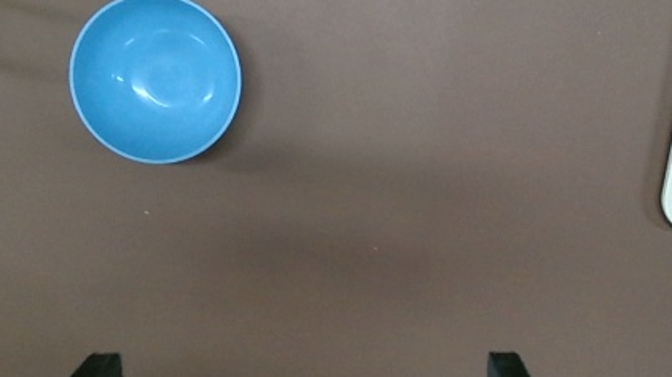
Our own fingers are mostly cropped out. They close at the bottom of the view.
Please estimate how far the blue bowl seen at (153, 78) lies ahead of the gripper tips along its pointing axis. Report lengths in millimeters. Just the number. 369
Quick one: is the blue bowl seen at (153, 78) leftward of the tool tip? yes
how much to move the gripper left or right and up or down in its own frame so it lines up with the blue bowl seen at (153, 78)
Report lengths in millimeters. left by 154 / up by 77
